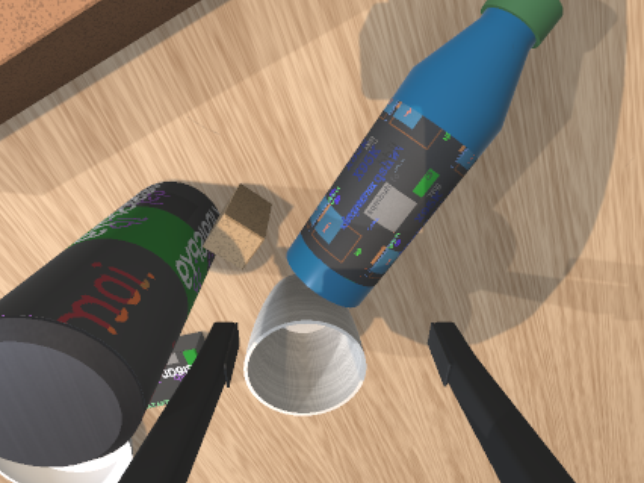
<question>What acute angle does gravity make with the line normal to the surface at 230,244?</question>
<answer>Roughly 0°</answer>
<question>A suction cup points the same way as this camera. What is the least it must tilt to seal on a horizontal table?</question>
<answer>Roughly 24°</answer>
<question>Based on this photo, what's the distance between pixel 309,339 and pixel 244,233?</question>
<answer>Roughly 109mm</answer>
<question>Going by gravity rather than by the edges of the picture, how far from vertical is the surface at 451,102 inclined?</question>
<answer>Roughly 68°</answer>
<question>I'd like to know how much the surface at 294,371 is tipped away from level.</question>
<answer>Roughly 83°</answer>
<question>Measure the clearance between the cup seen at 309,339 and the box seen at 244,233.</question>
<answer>Roughly 30mm</answer>
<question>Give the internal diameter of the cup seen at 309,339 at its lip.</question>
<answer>Roughly 58mm</answer>
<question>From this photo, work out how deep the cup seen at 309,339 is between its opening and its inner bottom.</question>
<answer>Roughly 59mm</answer>
